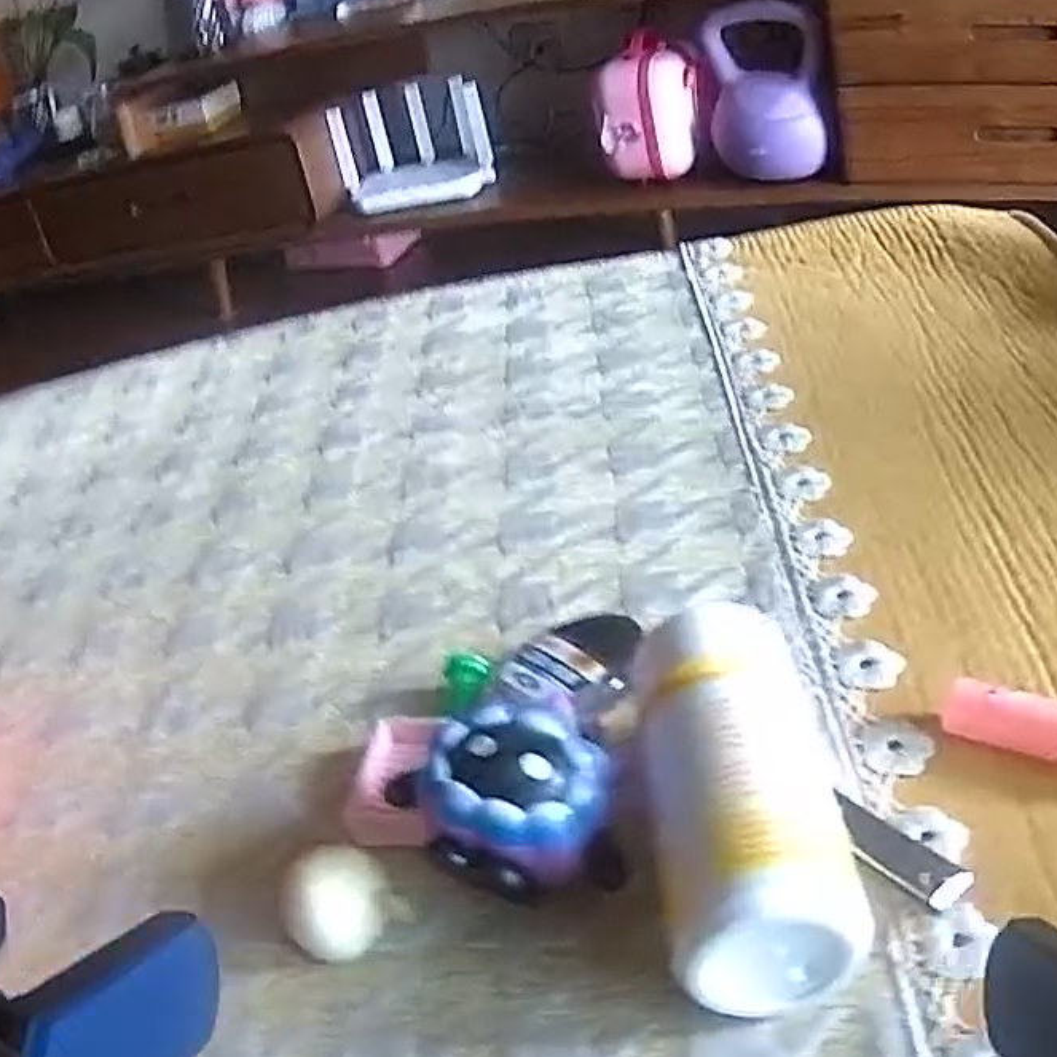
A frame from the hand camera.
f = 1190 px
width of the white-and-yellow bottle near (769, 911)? approx. 4.4 centimetres
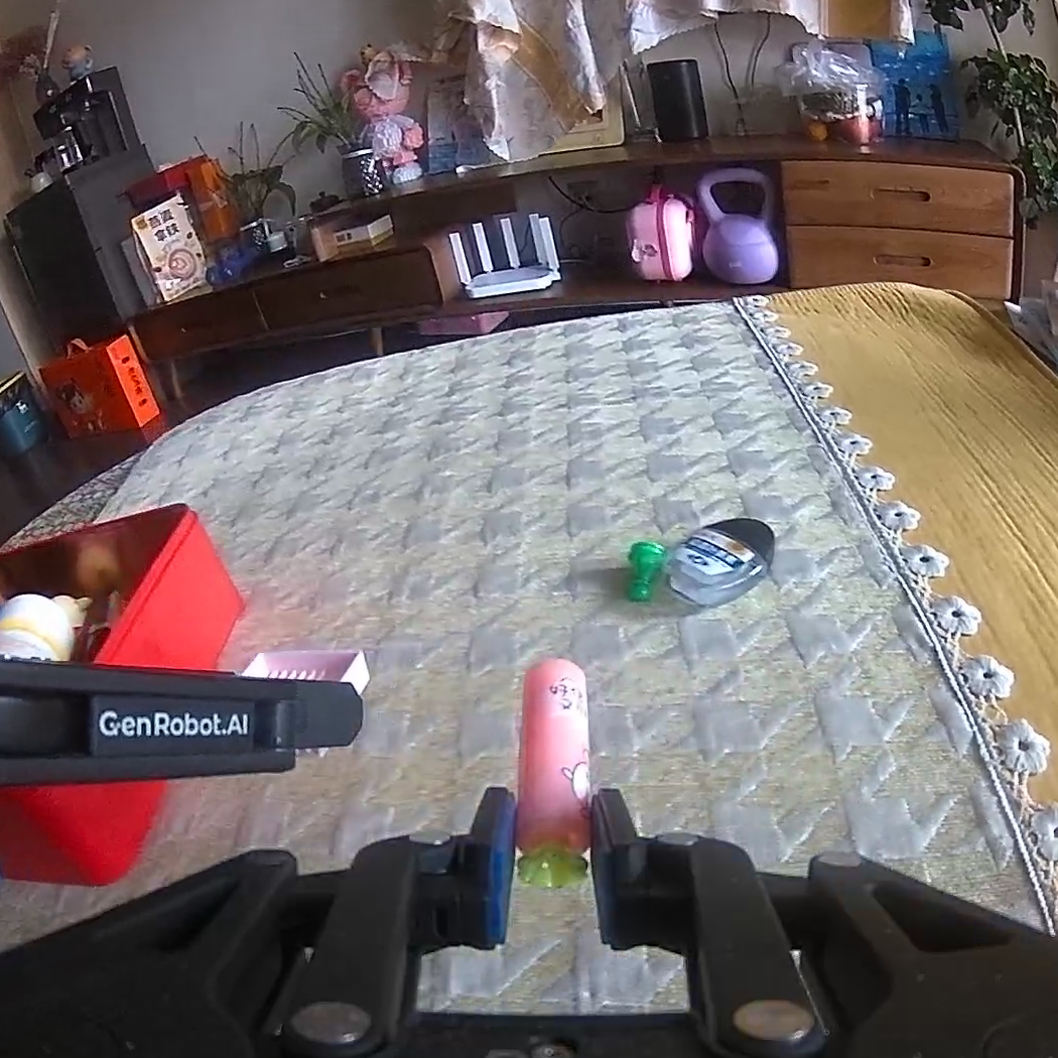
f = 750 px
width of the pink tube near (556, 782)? approx. 1.4 centimetres
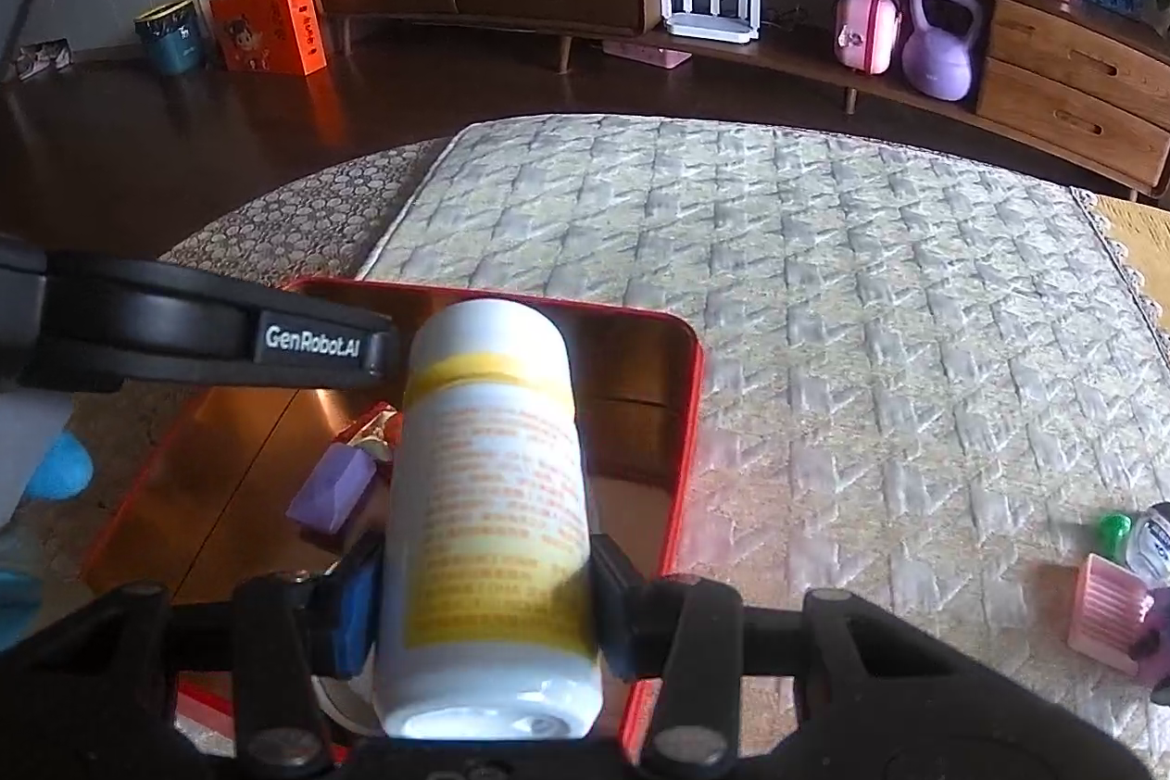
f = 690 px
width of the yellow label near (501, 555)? approx. 2.8 centimetres
